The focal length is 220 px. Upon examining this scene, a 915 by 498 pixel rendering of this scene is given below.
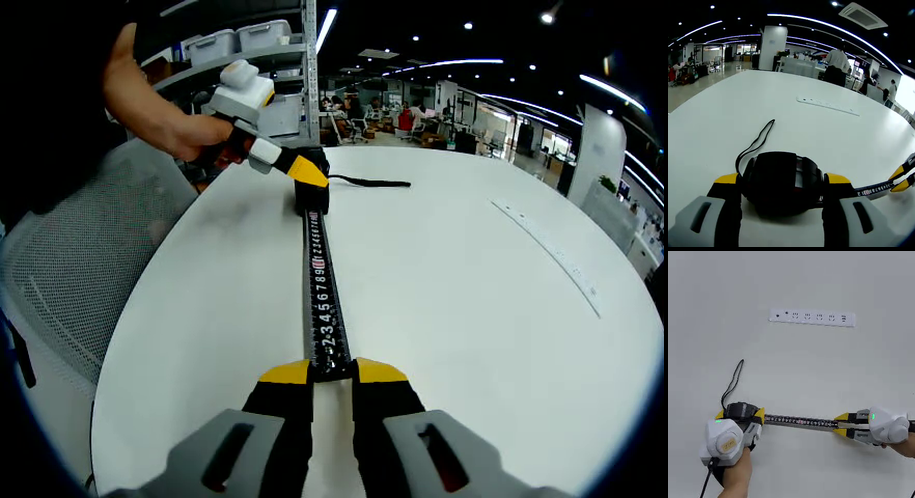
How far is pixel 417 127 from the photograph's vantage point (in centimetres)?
432.3

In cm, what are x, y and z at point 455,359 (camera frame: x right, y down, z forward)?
(8.7, 7.4, 13.1)

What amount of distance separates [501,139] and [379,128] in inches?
133.21

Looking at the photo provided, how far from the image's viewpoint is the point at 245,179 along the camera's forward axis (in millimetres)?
435

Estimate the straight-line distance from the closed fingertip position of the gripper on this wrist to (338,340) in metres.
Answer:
0.012

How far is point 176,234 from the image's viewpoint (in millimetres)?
271

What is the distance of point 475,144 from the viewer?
148.43 inches

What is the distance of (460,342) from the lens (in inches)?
5.54

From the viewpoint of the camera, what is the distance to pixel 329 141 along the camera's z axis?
3.761 metres

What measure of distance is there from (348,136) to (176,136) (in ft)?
14.875

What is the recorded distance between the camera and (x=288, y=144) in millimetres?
1010

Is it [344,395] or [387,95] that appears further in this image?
[387,95]

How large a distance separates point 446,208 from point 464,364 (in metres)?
0.253

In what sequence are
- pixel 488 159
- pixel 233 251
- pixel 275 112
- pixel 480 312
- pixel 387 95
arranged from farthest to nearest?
pixel 387 95, pixel 275 112, pixel 488 159, pixel 233 251, pixel 480 312

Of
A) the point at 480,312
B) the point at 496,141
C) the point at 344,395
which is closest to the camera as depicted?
the point at 344,395

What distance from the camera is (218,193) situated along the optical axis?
0.385m

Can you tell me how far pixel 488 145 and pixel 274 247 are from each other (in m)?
6.009

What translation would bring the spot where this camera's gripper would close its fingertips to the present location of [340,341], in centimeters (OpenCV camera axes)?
(-0.1, -1.0, 0.5)

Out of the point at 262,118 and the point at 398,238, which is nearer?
the point at 398,238

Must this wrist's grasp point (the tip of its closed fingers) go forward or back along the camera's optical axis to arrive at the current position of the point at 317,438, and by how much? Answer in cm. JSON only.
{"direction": "back", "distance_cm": 2.9}

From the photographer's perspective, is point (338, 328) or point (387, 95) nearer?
point (338, 328)

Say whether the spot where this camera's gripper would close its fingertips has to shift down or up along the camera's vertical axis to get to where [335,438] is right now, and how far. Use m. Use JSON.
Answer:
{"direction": "down", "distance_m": 0.043}

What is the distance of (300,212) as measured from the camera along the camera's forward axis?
28.9cm

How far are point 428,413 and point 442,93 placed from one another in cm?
706.7

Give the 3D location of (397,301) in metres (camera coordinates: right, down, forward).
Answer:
(0.051, 0.036, 0.176)

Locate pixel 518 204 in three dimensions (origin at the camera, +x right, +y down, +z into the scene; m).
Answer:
(0.401, -0.120, 0.351)

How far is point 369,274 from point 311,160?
6.24 inches
